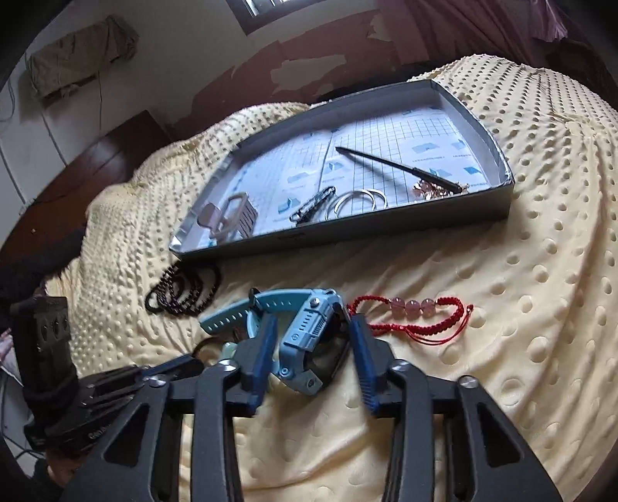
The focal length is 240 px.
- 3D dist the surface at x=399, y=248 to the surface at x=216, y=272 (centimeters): 17
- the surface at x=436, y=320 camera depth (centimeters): 10
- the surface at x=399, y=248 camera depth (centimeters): 15
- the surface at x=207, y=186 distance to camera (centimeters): 33
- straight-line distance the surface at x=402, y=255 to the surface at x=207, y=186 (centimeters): 31
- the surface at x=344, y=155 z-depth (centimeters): 25
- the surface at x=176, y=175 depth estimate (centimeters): 54
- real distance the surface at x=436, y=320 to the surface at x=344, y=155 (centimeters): 21
